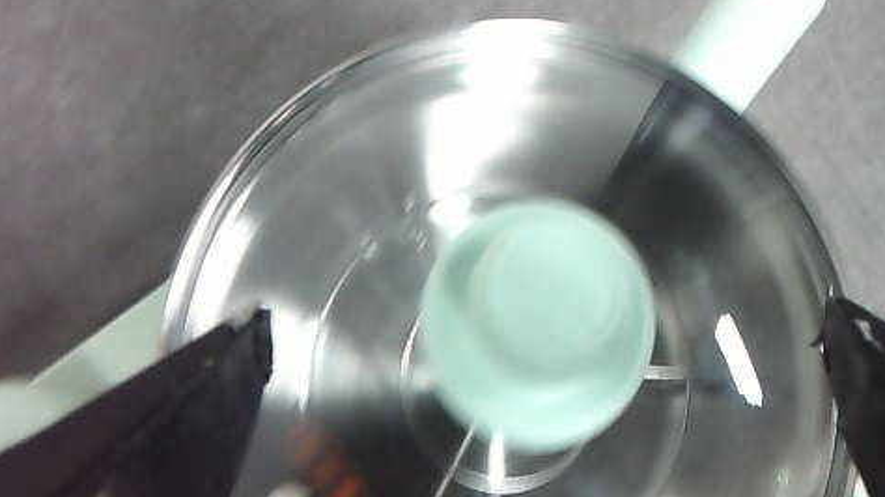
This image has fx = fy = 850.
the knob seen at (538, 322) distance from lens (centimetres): 15.6
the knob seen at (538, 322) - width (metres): 0.048
